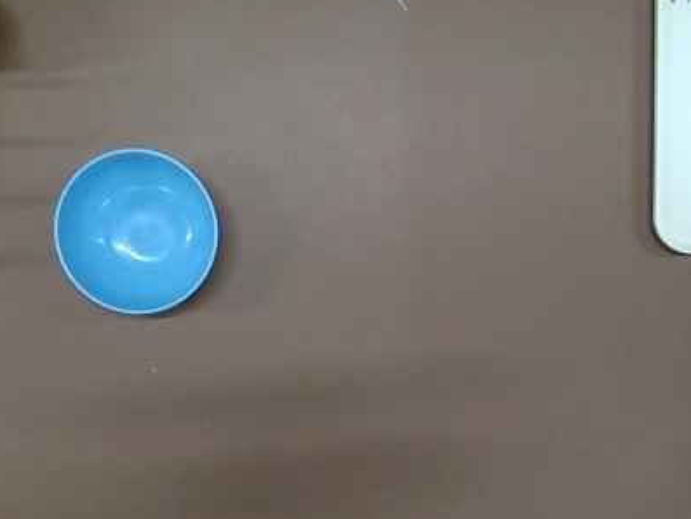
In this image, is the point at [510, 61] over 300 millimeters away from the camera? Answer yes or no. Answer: Yes.
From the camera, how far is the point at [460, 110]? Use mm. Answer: 610 millimeters.
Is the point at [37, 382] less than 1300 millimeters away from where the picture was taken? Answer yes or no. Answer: Yes.
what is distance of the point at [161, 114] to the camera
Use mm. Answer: The camera is 593 millimeters from the point at [161, 114].
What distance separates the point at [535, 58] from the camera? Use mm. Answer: 613 millimeters.
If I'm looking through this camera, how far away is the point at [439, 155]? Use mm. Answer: About 611 millimeters.
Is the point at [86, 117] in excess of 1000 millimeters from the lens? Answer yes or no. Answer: No.
